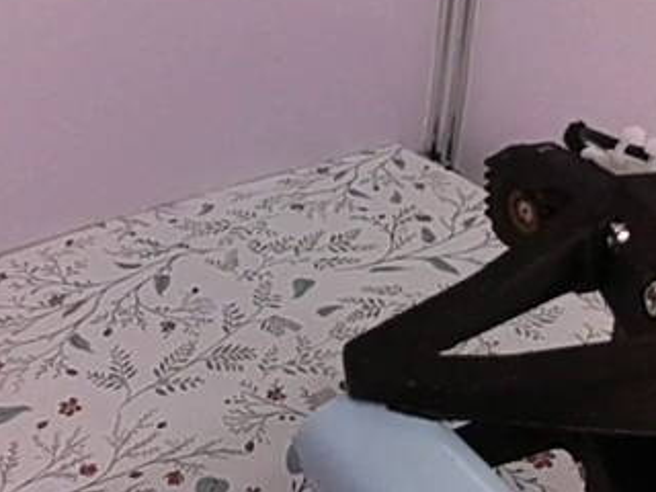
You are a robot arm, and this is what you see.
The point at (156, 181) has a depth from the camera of 683 mm.
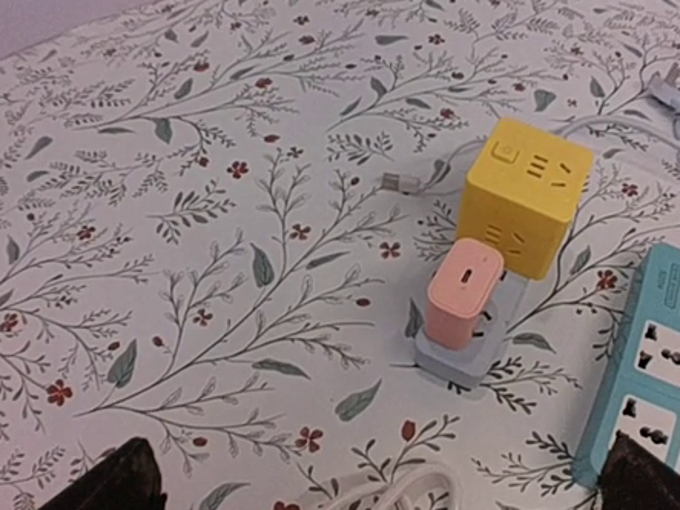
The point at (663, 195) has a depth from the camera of 349 mm.
